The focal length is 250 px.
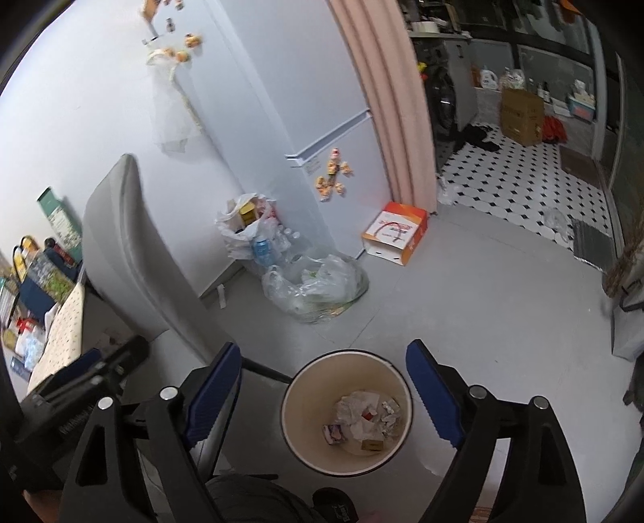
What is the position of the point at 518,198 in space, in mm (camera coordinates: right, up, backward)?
(1106, 434, -1016)

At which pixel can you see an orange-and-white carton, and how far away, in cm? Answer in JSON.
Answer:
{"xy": [397, 233], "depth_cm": 101.2}

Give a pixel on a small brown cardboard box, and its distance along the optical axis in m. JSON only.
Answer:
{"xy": [372, 445], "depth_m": 0.499}

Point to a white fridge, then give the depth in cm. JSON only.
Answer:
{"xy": [298, 101], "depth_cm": 60.8}

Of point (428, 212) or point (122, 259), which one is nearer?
point (122, 259)

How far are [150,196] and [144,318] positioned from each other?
23.72 inches

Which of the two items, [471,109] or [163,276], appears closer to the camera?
[163,276]

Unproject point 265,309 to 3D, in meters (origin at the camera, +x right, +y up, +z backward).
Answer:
(-0.266, -0.160, -1.135)

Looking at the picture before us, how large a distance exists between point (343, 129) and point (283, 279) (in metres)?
0.59

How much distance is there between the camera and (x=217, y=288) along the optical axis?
130.3cm

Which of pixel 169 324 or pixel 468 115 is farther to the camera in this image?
pixel 468 115

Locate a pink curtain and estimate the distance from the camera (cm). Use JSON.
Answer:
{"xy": [387, 93], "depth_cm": 71.6}

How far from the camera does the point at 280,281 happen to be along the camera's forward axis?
2.904 feet

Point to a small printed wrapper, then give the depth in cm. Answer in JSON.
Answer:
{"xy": [333, 433], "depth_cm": 52.4}

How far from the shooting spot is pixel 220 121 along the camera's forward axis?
0.76 m

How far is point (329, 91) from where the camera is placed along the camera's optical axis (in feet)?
2.19

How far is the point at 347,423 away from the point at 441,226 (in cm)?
96.4

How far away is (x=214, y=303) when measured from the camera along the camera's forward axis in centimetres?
128.1

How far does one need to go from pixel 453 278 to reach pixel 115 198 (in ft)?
3.53

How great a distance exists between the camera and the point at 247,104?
60.3 cm

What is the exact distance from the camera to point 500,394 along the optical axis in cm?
57.4

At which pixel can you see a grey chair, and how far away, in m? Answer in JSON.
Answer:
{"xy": [133, 258], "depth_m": 0.292}

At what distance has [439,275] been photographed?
0.93 metres
